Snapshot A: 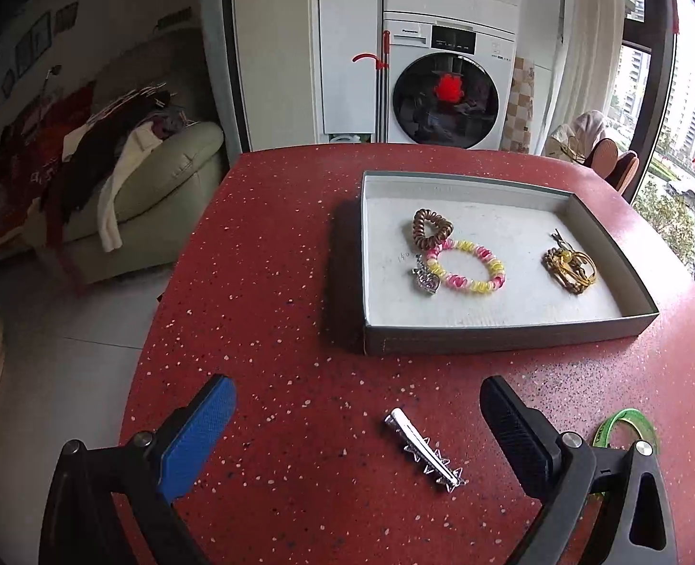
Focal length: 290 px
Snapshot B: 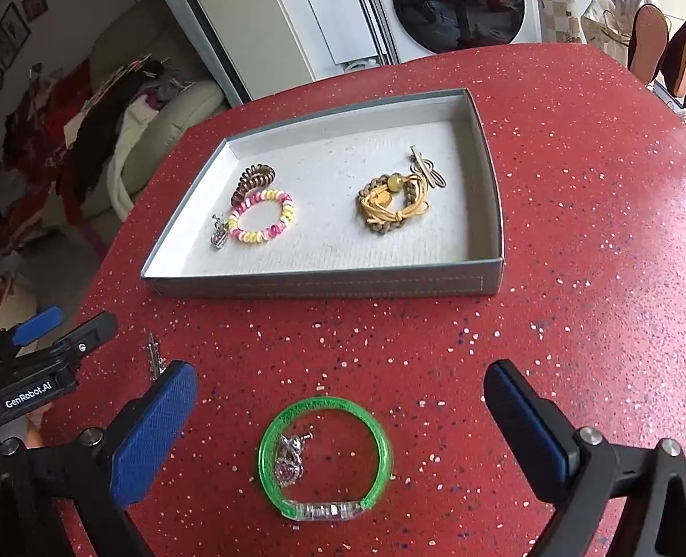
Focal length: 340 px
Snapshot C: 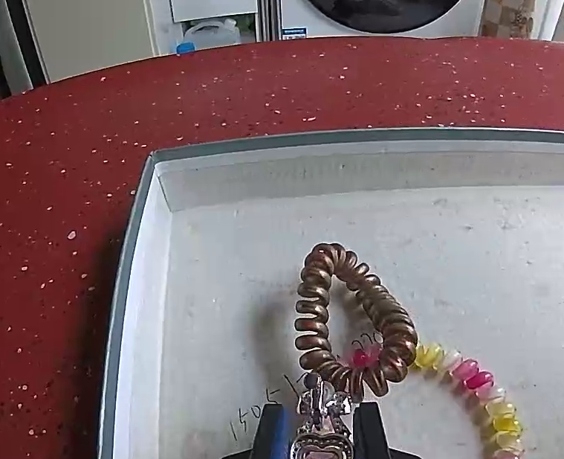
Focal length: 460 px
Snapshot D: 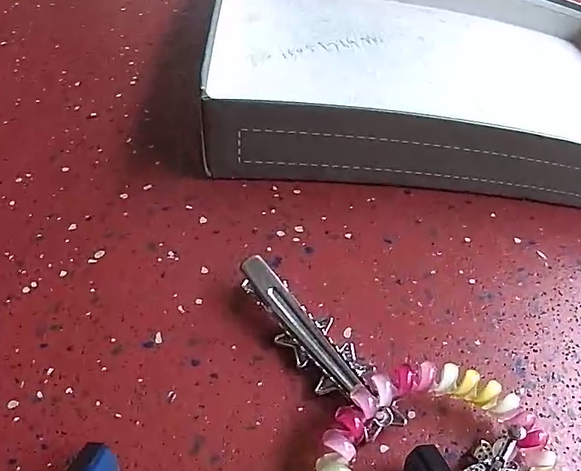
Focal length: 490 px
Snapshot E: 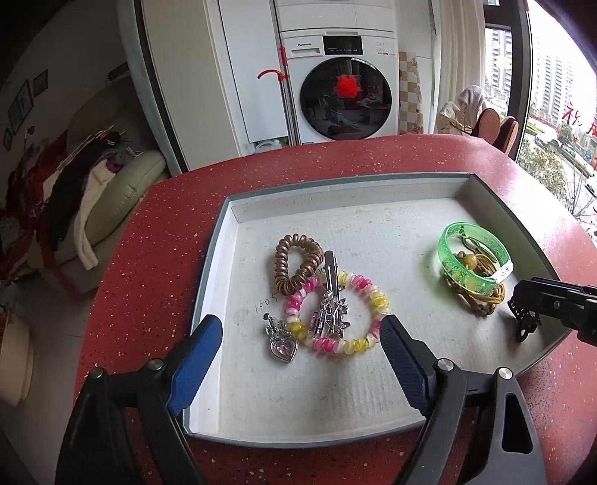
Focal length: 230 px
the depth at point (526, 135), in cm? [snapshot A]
It's 117.4cm away.
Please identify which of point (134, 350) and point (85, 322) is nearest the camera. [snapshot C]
Point (134, 350) sits closer.
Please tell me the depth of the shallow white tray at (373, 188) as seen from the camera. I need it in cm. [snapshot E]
Maybe 22.4cm.
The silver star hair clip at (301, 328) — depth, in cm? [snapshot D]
Depth: 13.5cm.
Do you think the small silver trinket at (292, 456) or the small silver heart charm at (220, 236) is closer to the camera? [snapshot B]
The small silver trinket sits closer.
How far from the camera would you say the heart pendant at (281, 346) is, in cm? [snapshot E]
14.1cm or so.
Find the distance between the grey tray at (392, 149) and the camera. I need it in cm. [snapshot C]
20.2cm from the camera.
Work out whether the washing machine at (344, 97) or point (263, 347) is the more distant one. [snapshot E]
It's the washing machine at (344, 97).
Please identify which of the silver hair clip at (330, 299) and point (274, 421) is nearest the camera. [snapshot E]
Pretty sure it's point (274, 421).
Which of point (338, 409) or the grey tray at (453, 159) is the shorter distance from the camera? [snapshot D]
Looks like point (338, 409).
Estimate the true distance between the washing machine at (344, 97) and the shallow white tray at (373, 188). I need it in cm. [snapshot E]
approx 105.3cm
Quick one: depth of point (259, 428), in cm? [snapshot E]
It's about 11.0cm away.
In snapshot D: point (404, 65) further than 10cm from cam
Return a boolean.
true
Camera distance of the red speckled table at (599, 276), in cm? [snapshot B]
Somewhere near 17.4cm.
